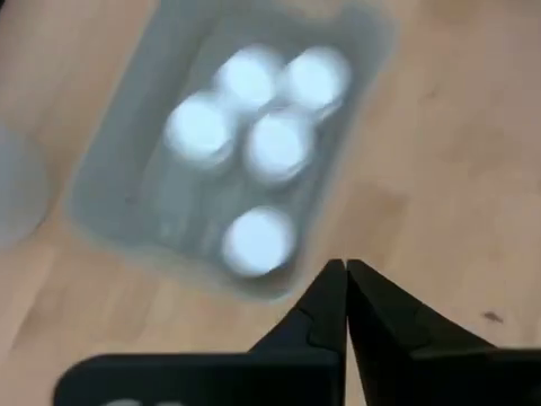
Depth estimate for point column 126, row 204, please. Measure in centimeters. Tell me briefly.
28.5 cm or so.
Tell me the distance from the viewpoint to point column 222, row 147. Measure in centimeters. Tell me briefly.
Approximately 21.6 cm.
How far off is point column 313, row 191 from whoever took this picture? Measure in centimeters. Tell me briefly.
Roughly 29.0 cm.
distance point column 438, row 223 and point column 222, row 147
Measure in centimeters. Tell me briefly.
I get 18.9 cm.
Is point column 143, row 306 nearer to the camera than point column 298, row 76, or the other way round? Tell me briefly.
Point column 298, row 76, it seems.
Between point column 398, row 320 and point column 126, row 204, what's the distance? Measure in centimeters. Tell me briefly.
The distance is about 25.7 cm.
